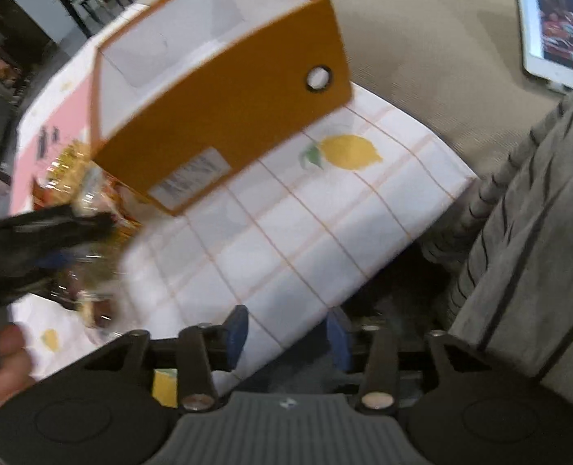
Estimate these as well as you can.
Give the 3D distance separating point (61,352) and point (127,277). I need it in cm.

14.4 cm

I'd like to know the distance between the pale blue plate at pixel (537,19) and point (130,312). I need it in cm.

no pale blue plate visible

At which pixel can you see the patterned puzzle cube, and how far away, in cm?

not in frame

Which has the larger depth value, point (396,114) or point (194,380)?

point (396,114)

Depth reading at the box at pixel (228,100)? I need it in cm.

21.2 cm

